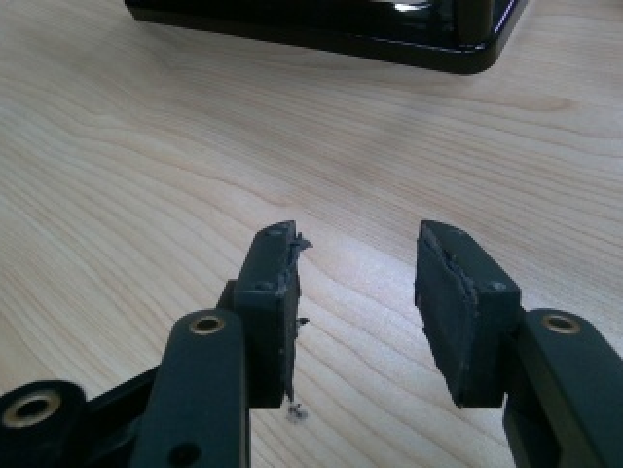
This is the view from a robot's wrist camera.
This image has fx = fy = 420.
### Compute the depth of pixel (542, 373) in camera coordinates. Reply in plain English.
Looking through the camera, pixel (542, 373) is about 6 cm away.

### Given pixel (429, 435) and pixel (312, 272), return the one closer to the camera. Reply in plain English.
Of pixel (429, 435) and pixel (312, 272), nearest the camera position is pixel (429, 435).

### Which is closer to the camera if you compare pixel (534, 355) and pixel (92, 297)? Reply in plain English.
Between pixel (534, 355) and pixel (92, 297), the one that comes first in depth is pixel (534, 355).

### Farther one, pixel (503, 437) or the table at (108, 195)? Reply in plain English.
Looking at pixel (503, 437) and the table at (108, 195), the one further back is the table at (108, 195).

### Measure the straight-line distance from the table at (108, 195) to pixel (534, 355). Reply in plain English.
Between the table at (108, 195) and pixel (534, 355), the distance is 23 cm.

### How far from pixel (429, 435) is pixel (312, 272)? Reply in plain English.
From pixel (312, 272) to pixel (429, 435) it is 7 cm.

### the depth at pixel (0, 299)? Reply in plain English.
Pixel (0, 299) lies at roughly 22 cm from the camera.

